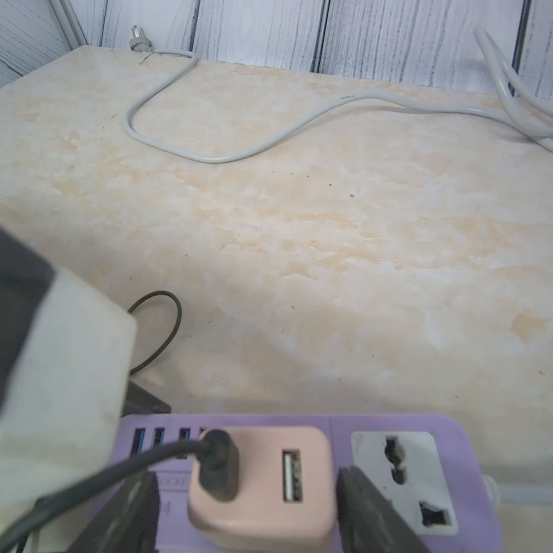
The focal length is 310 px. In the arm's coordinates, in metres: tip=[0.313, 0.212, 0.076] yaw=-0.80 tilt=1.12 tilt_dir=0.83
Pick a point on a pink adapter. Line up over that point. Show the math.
Pink adapter: at (263, 522)
Where the gripper would land: (248, 467)
Gap right in the picture ≈ 0.006 m
Gap up in the picture ≈ -0.014 m
Picture right, in the arm's axes = (cos(yaw), sin(yaw)) = (cos(-0.80), sin(-0.80)) = (0.697, -0.717)
Picture up, in the arm's axes = (-sin(yaw), cos(yaw)) = (0.717, 0.697)
Move = gap right × picture right + gap up × picture up = 0.006 × (0.697, -0.717) + (-0.014) × (0.717, 0.697) = (-0.006, -0.014) m
Goal = tip + move = (0.313, 0.212) + (-0.006, -0.014) = (0.307, 0.198) m
Length of the move = √((-0.006)² + (-0.014)²) = 0.015 m
Lined up already (within 0.02 m)? 0.015 < 0.02, so yes
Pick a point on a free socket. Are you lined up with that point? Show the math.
Free socket: at (402, 473)
Where the gripper would land: (248, 467)
Gap right in the picture ≈ 0.052 m
Gap up in the picture ≈ 0.000 m
Picture right, in the arm's axes = (cos(yaw), sin(yaw)) = (cos(-0.80), sin(-0.80)) = (0.697, -0.717)
Picture up, in the arm's axes = (-sin(yaw), cos(yaw)) = (0.717, 0.697)
Move = gap right × picture right + gap up × picture up = 0.052 × (0.697, -0.717) + 0.000 × (0.717, 0.697) = (0.036, -0.037) m
Goal = tip + move = (0.313, 0.212) + (0.036, -0.037) = (0.349, 0.175) m
Length of the move = √(0.036² + (-0.037)²) = 0.052 m
Lined up (within 0.02 m)? 0.052 ≥ 0.02, so no
